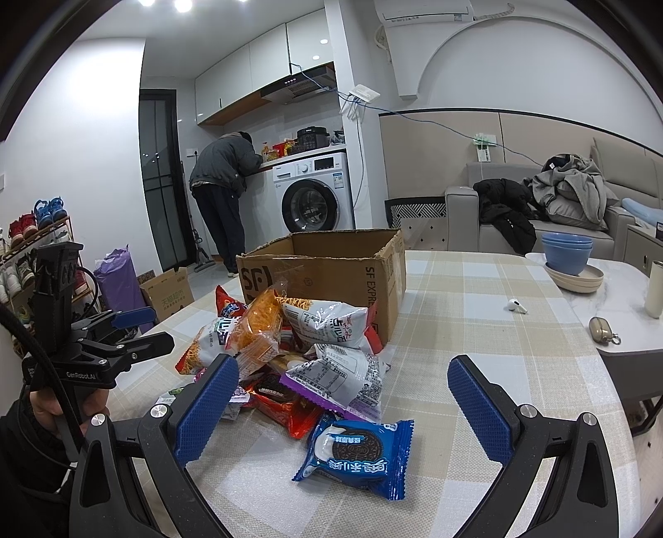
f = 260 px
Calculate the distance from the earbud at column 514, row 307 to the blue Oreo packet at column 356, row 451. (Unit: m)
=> 0.320 m.
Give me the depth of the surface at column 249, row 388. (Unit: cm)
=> 22.0 cm.
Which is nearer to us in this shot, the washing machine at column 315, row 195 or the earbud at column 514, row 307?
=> The earbud.
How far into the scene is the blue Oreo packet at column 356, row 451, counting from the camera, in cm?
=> 15.3 cm.
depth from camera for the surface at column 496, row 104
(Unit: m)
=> 1.785 m.
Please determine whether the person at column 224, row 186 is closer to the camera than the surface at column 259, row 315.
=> No.
